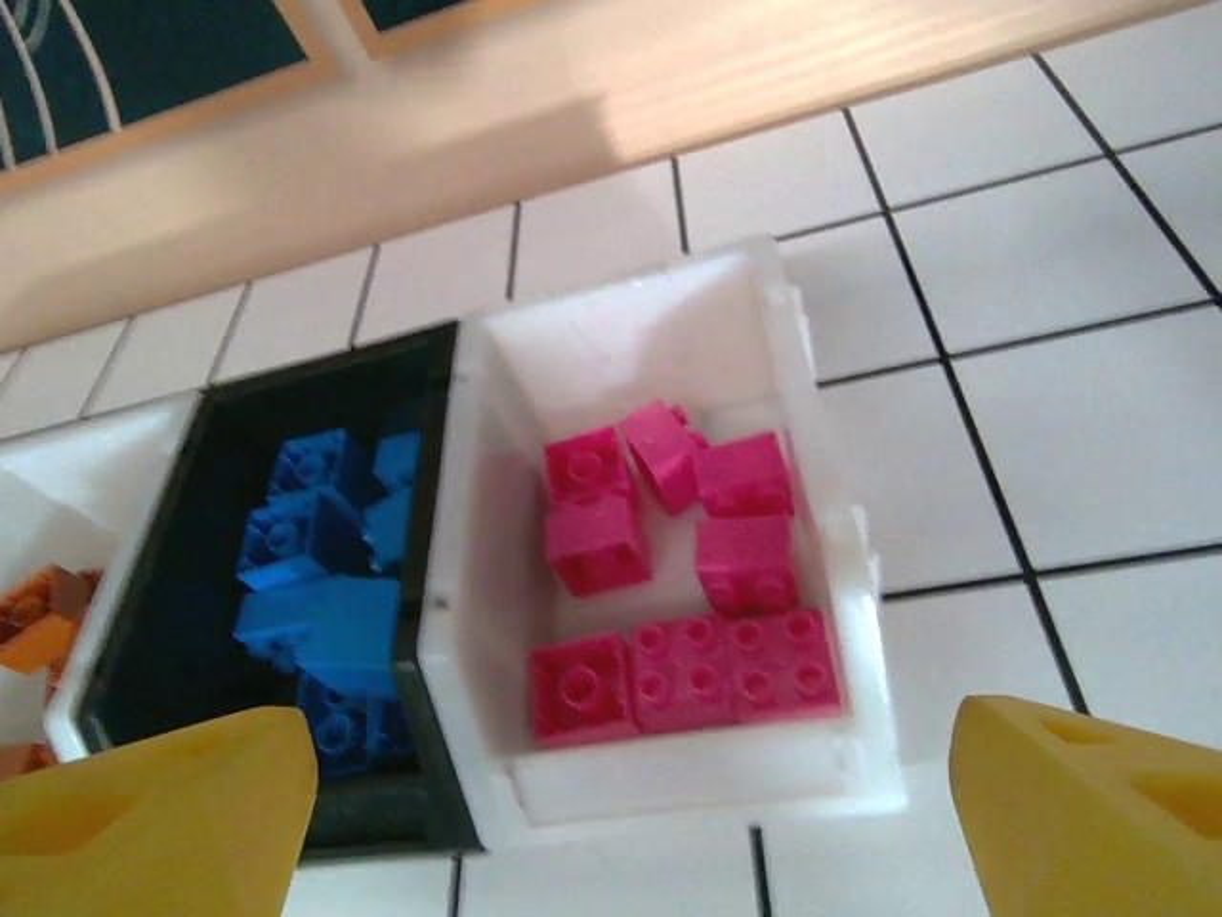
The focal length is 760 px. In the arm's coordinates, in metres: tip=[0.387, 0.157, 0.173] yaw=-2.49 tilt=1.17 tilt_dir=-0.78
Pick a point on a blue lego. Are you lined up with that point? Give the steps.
Blue lego: at (302, 535)
Spot straight below the gripper: below the picture
Error right in the picture ~ -0.168 m
Error up in the picture ~ 0.138 m
Picture right, in the arm's axes = (cos(yaw), sin(yaw)) = (cos(-2.49), sin(-2.49)) = (-0.795, -0.606)
Picture up, in the arm's axes = (-sin(yaw), cos(yaw)) = (0.606, -0.795)
Move = error right * picture right + error up * picture up = -0.168 * (-0.795, -0.606) + 0.138 * (0.606, -0.795) = (0.217, -0.008) m
Target = tip + move = (0.387, 0.157) + (0.217, -0.008) = (0.604, 0.149) m
Length of the move = sqrt(0.217**2 + (-0.008)**2) = 0.217 m
Lined up (within 0.02 m)? 0.217 >= 0.02, so no
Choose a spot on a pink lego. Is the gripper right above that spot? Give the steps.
Pink lego: at (739, 476)
Spot straight below the gripper: below the picture
Error right in the picture ~ 0.006 m
Error up in the picture ~ 0.133 m
Picture right, in the arm's axes = (cos(yaw), sin(yaw)) = (cos(-2.49), sin(-2.49)) = (-0.795, -0.606)
Picture up, in the arm's axes = (-sin(yaw), cos(yaw)) = (0.606, -0.795)
Move = error right * picture right + error up * picture up = 0.006 * (-0.795, -0.606) + 0.133 * (0.606, -0.795) = (0.076, -0.109) m
Target = tip + move = (0.387, 0.157) + (0.076, -0.109) = (0.463, 0.048) m
Length of the move = sqrt(0.076**2 + (-0.109)**2) = 0.133 m
Lined up (within 0.02 m)? 0.133 >= 0.02, so no
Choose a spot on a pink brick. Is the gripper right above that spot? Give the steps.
Pink brick: at (745, 554)
Spot straight below the gripper: below the picture
Error right in the picture ~ 0.003 m
Error up in the picture ~ 0.103 m
Picture right, in the arm's axes = (cos(yaw), sin(yaw)) = (cos(-2.49), sin(-2.49)) = (-0.795, -0.606)
Picture up, in the arm's axes = (-sin(yaw), cos(yaw)) = (0.606, -0.795)
Move = error right * picture right + error up * picture up = 0.003 * (-0.795, -0.606) + 0.103 * (0.606, -0.795) = (0.060, -0.084) m
Target = tip + move = (0.387, 0.157) + (0.060, -0.084) = (0.447, 0.073) m
Length of the move = sqrt(0.060**2 + (-0.084)**2) = 0.103 m
Lined up (within 0.02 m)? 0.103 >= 0.02, so no
